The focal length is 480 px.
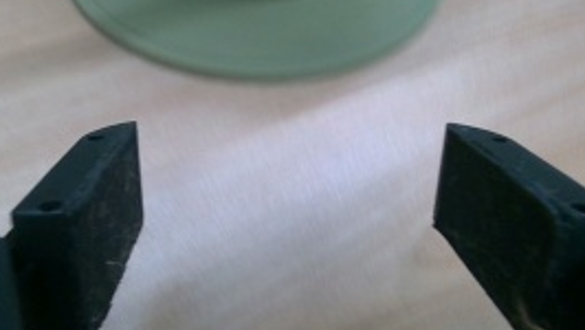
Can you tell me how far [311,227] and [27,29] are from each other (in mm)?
122

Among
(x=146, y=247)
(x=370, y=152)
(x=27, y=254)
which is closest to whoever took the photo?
(x=27, y=254)

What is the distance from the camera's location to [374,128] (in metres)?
0.155

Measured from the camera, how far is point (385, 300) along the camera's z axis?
0.127m

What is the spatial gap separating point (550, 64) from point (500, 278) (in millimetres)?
126

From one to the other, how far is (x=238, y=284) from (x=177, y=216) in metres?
0.025

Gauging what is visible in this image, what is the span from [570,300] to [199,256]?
83 millimetres

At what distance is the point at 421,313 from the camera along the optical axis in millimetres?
126

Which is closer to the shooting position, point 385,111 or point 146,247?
point 146,247

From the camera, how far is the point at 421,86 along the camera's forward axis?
0.167 m

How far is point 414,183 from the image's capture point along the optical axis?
0.480 feet

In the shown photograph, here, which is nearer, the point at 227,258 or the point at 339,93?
the point at 227,258

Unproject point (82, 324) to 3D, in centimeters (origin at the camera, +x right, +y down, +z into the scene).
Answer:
(-3.0, 2.3, 6.7)

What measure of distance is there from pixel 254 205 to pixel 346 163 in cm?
3.1

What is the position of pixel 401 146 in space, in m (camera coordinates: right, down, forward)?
(0.033, -0.006, 0.153)

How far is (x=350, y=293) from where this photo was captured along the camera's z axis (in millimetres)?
126

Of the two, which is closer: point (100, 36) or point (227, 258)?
point (227, 258)

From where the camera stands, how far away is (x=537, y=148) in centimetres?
15.9

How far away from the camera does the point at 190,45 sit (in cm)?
16.0

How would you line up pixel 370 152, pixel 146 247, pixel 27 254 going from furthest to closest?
pixel 370 152 > pixel 146 247 > pixel 27 254

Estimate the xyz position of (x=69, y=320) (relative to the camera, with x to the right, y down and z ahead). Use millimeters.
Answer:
(-32, 22, 67)

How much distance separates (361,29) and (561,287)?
4.78 inches

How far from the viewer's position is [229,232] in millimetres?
130
